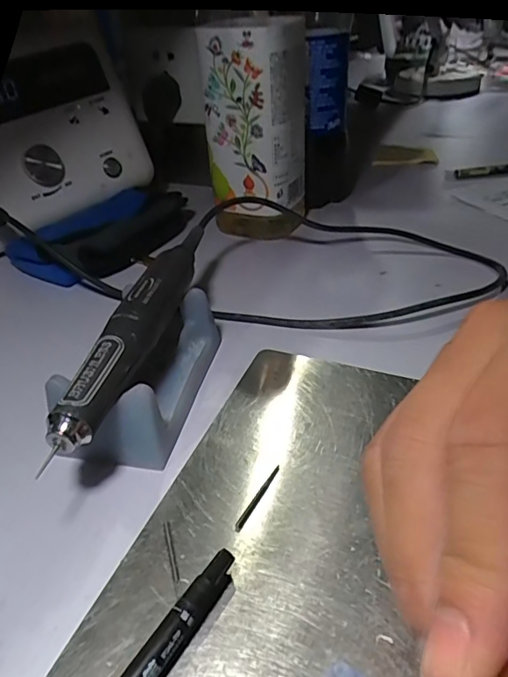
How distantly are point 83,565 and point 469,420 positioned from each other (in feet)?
0.55

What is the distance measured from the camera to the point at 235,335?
335 mm

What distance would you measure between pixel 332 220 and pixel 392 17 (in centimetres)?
160.7

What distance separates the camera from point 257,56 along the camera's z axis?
0.37 metres

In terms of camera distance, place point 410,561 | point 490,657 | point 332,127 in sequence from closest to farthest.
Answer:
1. point 490,657
2. point 410,561
3. point 332,127

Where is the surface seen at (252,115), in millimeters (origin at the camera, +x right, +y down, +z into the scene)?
(-1, -174, 396)

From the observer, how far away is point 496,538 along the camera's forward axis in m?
0.10

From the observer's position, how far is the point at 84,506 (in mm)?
230

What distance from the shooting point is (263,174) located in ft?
1.37

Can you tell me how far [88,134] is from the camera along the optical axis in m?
0.47

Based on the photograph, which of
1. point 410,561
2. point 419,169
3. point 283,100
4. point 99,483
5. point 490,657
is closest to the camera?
point 490,657

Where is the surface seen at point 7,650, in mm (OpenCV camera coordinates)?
(-89, 112, 182)

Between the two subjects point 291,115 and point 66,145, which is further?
point 66,145

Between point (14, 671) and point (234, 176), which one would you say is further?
point (234, 176)

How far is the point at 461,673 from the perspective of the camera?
91mm

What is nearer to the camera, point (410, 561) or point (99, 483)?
point (410, 561)

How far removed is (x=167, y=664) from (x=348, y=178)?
485 mm

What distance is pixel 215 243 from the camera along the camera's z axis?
45.3 cm

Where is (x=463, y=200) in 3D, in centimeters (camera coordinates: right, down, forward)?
(21.3, -14.0, 51.5)

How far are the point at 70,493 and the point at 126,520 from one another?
0.04 metres

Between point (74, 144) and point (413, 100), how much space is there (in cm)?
86.5

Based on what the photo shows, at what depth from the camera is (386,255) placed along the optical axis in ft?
1.38

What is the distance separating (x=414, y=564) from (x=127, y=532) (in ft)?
0.46
